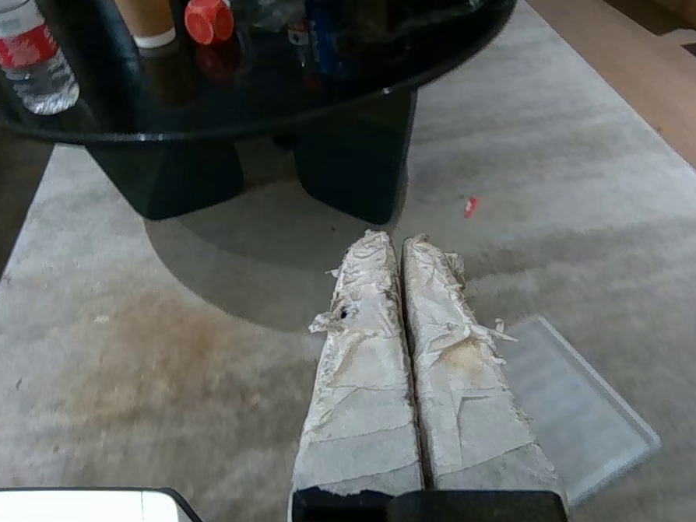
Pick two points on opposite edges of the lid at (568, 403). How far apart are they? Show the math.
True size ≈ 27.8 cm
Edges: (514, 324), (618, 476)
Size in pixels = sqrt((618 - 514)^2 + (476 - 324)^2) = 184 px
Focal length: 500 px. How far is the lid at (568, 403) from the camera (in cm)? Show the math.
Depth = focal length * true size / size in pixels = 500 * 27.8 / 184 = 75.5 cm
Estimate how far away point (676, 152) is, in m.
1.16
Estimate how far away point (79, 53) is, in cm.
71.8
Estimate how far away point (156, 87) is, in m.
0.63
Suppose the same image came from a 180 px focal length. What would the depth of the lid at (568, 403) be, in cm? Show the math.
Depth = focal length * true size / size in pixels = 180 * 27.8 / 184 = 27.2 cm
